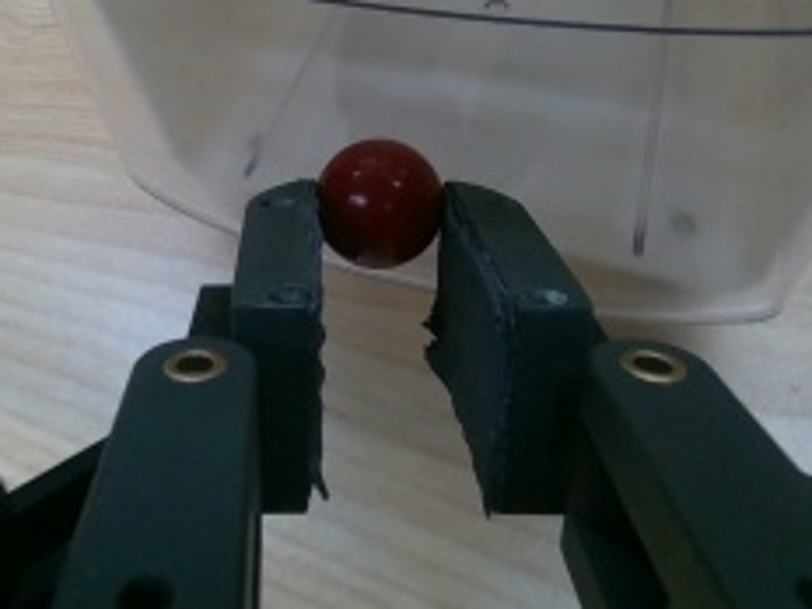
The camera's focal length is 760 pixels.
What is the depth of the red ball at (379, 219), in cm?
10.9
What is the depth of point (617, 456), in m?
0.065
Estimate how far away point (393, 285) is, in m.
0.176
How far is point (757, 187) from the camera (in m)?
0.170
